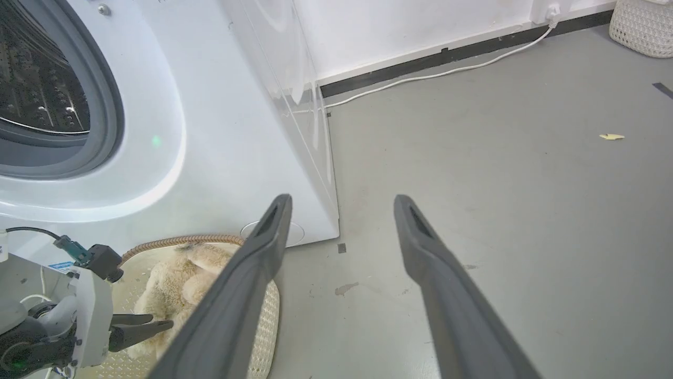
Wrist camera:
(1) What is the range offset of the yellowish scrap located at column 611, row 137 behind the washing machine located at column 211, row 131 in m? Leave out the unit.
Solution: 0.233
(2) how far away is the black skirting strip located at column 462, row 52 from the camera in this shot
[m] Leave out the unit.
Solution: 0.759
(3) How far back from the lens is the point at column 69, row 192 in m? Leave out the unit.
Solution: 0.369
(4) I need to know: is the point at column 258, row 17 nearer the camera than the point at column 444, row 263 is? Reply YES or NO.
Solution: NO
(5) Compute the depth of the point at column 318, row 69 in camera coordinates. [m] Leave out the unit.
Solution: 0.782
(6) Of the point at column 557, row 71 and the point at column 554, row 165, which is a longer way from the camera?
Solution: point at column 557, row 71
